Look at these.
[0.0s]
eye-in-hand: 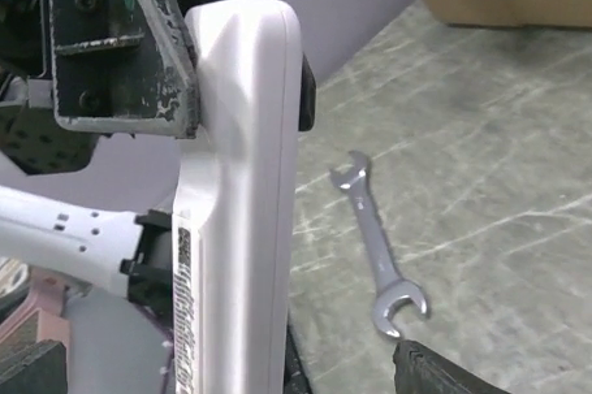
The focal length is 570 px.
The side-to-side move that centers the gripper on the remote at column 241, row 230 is 0.004 m to the right.
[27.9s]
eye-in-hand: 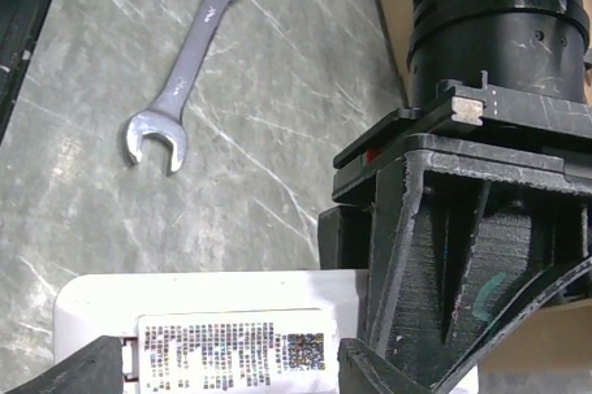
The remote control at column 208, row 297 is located 0.018 m from the end effector's fingertips.
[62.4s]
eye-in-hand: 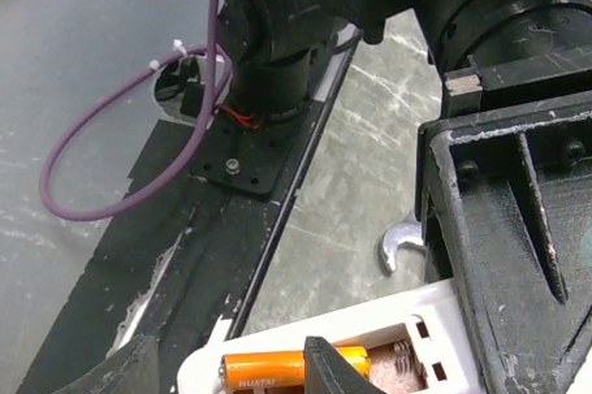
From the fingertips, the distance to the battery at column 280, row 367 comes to 0.019 m.
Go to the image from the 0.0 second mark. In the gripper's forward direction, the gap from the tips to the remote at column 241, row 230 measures 0.015 m.
